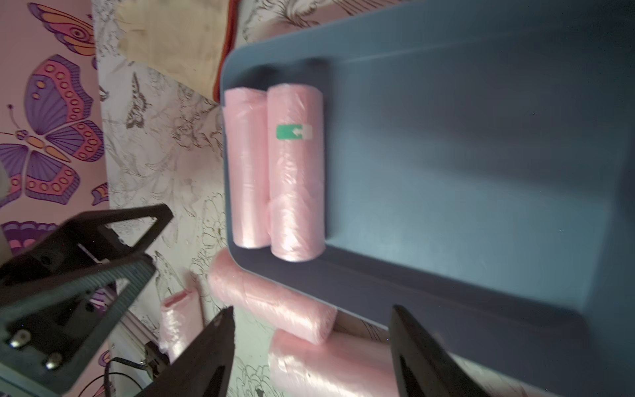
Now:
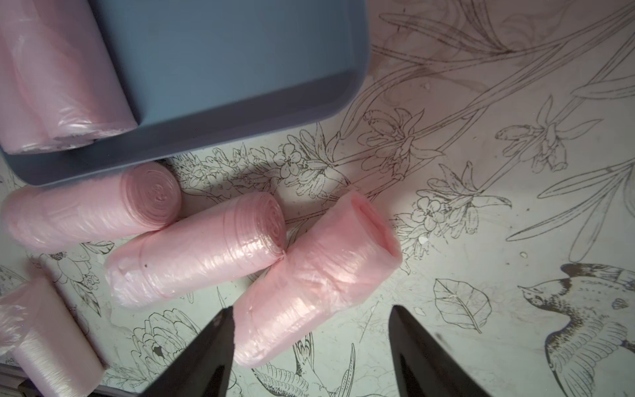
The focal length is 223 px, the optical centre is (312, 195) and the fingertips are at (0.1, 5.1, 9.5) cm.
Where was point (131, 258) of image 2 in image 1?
[297, 360]
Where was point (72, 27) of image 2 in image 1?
[316, 184]
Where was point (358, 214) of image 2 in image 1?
out of view
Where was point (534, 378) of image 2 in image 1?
out of view
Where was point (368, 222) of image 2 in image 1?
out of view
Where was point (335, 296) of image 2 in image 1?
out of view
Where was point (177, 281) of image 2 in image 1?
out of view
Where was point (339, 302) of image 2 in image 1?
out of view
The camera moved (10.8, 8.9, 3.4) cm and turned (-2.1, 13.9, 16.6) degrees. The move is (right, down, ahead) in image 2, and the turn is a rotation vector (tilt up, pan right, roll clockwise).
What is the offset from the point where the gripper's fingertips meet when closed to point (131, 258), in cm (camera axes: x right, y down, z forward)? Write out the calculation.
Match in image 1: (297, 360)
Lens distortion: small
Without the rotation = (297, 360) rotated by (2.1, -13.9, -16.6) degrees = (290, 356)
Shift in x = 290 − 131 = 159 px
Pixels from centre = 290 − 312 = -22 px
Depth = (focal length × move right − pixels from centre × move ahead) ÷ shift = (223 × 10.8 − (-22) × 3.4) ÷ 159 = (2408.4 − (-74.8)) ÷ 159 = 2483.2 ÷ 159 = 15.6 cm
Right of the camera ≈ -12.7 cm
Down from the camera ≈ 4.2 cm
Offset = (right, down, depth) − fingertips = (-12.7, 4.2, 15.6) − (0.1, 5.1, 9.5) = (-12.8, -0.9, 6.1) cm
Would closing now pinch that exact spot? no
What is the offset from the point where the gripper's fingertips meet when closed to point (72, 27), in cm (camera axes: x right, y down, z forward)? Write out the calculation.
Match in image 1: (316, 184)
Lens distortion: small
Without the rotation = (316, 184) rotated by (2.1, -13.9, -16.6) degrees = (257, 183)
Shift in x = 257 − 72 = 185 px
Pixels from centre = 257 − 312 = -55 px
Depth = (focal length × move right − pixels from centre × move ahead) ÷ shift = (223 × 10.8 − (-55) × 3.4) ÷ 185 = (2408.4 − (-187)) ÷ 185 = 2595.4 ÷ 185 = 14.0 cm
Right of the camera ≈ -15.1 cm
Down from the camera ≈ -9.8 cm
Offset = (right, down, depth) − fingertips = (-15.1, -9.8, 14.0) − (0.1, 5.1, 9.5) = (-15.2, -14.9, 4.5) cm
Would closing now pinch that exact spot? no
